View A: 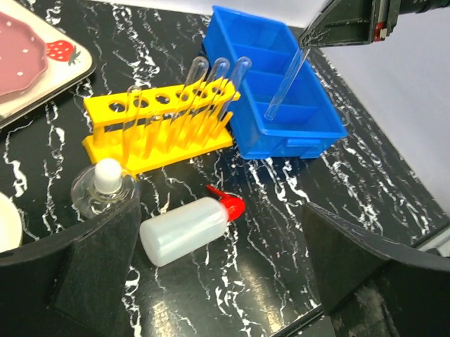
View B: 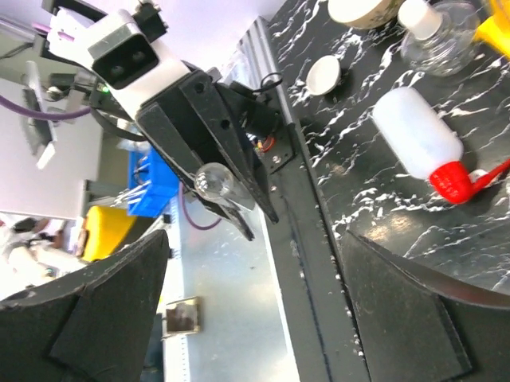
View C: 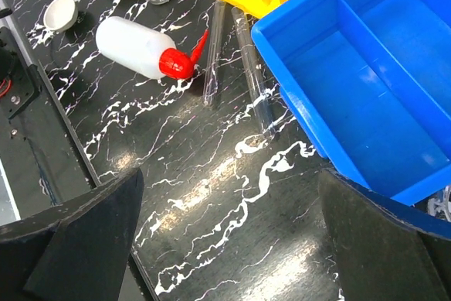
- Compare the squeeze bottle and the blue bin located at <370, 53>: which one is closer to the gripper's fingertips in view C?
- the blue bin
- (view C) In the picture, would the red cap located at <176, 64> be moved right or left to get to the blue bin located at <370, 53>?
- right
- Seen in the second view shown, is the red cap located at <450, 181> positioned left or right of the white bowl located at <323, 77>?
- right
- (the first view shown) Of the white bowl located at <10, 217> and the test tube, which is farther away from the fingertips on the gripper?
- the test tube
